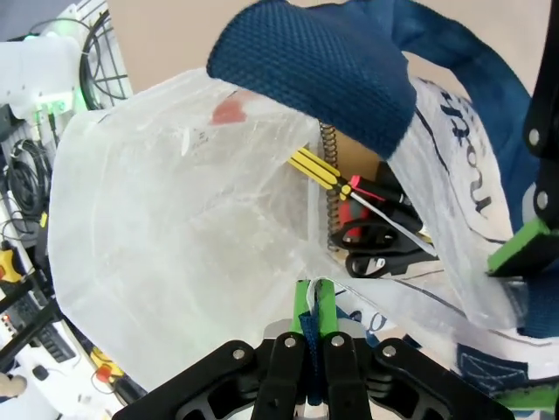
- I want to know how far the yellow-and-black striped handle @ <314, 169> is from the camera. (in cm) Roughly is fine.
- Roughly 34 centimetres
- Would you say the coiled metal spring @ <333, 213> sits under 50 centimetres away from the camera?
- Yep
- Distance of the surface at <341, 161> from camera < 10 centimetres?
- Nope
